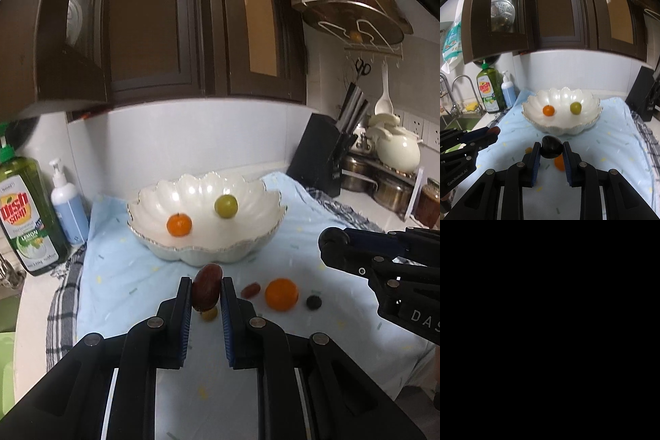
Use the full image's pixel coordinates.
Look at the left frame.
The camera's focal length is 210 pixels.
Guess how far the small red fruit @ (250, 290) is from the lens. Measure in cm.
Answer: about 26.9 cm
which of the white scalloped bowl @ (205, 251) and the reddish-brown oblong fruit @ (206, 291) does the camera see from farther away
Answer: the white scalloped bowl
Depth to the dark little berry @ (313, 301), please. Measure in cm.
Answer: about 23.9 cm
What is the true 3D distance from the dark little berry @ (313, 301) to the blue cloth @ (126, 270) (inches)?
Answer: about 11.3 in
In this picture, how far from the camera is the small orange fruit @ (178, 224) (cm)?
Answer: about 36.7 cm
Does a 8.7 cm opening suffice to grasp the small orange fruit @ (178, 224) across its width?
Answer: yes
